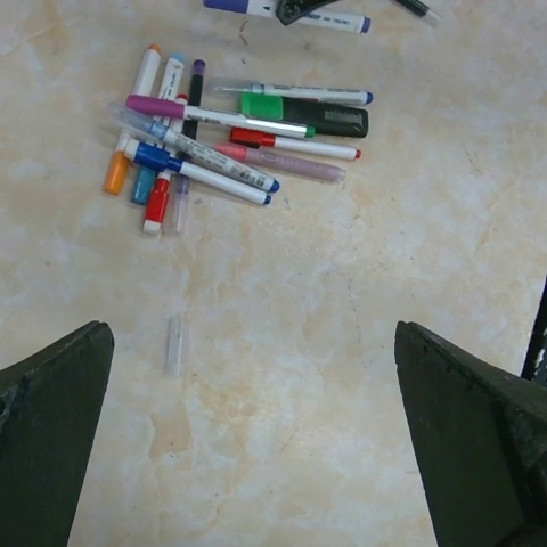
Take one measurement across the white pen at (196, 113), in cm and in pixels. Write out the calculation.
Real span: about 14.0 cm
Edges: (126, 101), (313, 135)
Span in the image = sqrt((313 - 126)^2 + (135 - 101)^2) = 190 px
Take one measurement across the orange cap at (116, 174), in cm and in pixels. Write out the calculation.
Real span: about 3.1 cm
Edges: (110, 193), (123, 153)
Span in the image = sqrt((123 - 110)^2 + (193 - 153)^2) = 42 px
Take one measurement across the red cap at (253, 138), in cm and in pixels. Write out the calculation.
Real span: about 3.5 cm
Edges: (230, 135), (275, 141)
Span in the image = sqrt((275 - 230)^2 + (141 - 135)^2) = 45 px
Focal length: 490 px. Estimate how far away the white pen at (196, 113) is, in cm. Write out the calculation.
Distance = focal length * real span / span in the image = 490 * 14.0 / 190 = 36.1 cm
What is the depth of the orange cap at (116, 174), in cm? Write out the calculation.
Distance = focal length * real span / span in the image = 490 * 3.1 / 42 = 36.2 cm
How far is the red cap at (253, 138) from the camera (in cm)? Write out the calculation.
Distance = focal length * real span / span in the image = 490 * 3.5 / 45 = 38.1 cm
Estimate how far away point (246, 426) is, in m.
0.348
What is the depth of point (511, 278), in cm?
40.9
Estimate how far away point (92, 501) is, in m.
0.321
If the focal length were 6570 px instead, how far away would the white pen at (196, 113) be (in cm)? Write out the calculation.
Distance = focal length * real span / span in the image = 6570 * 14.0 / 190 = 484.1 cm
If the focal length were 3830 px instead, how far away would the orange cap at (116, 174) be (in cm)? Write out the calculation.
Distance = focal length * real span / span in the image = 3830 * 3.1 / 42 = 282.7 cm
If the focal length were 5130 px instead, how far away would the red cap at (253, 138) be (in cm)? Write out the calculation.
Distance = focal length * real span / span in the image = 5130 * 3.5 / 45 = 399.0 cm
